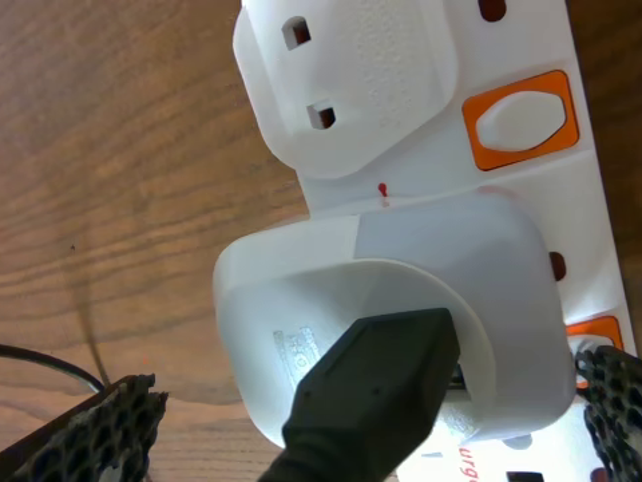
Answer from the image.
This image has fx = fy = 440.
(1) Find any orange switch and give the pixel. If it isn't there, say missing.
Solution: [594, 328]
(2) Distance of the white adapter located at [384, 295] from the lens? Write numbers in words. If it isn't there, say missing.
Solution: Seven centimetres
(3) Does the white socket cover located at [351, 81] fall at a range of less than 20 centimetres from the camera? Write 1 for yes and 0 for no. If it isn't there, say missing.
Solution: 1
(4) Locate the strip with one point. If it isn't there, say missing.
Solution: [593, 201]
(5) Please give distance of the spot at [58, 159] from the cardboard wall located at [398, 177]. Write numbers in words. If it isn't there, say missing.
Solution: missing
